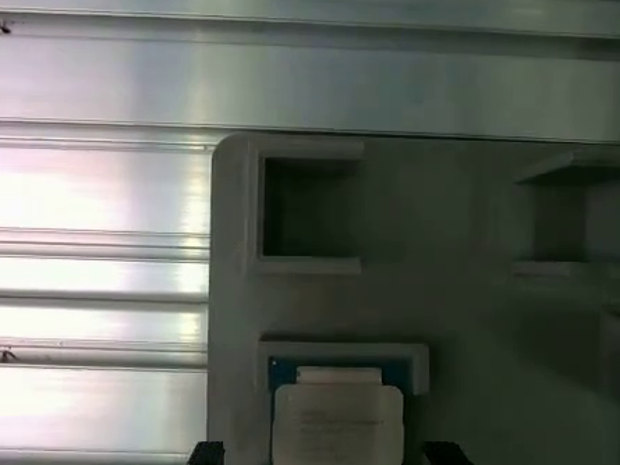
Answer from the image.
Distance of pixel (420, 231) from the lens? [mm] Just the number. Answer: 195
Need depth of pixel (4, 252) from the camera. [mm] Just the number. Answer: 194
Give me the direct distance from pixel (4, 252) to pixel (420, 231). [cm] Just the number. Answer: 14.9
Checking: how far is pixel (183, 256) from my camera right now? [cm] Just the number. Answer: 19.7
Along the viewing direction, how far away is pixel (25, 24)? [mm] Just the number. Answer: 197
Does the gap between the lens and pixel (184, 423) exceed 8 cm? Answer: yep
